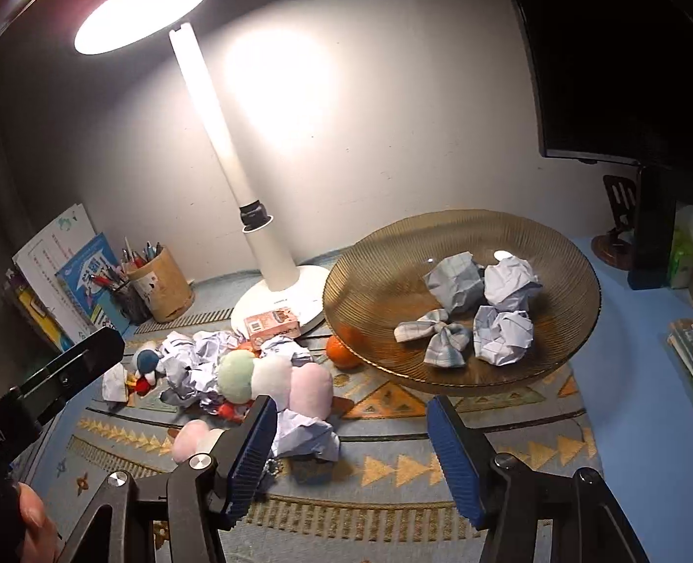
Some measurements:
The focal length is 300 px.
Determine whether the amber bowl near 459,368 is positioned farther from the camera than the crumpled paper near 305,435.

yep

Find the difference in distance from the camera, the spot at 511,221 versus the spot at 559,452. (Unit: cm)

16.6 centimeters

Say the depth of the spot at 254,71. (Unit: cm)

32.7 centimeters

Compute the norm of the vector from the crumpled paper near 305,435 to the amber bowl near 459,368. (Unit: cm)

15.1 centimeters

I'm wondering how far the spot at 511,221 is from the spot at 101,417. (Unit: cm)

65.6 centimeters

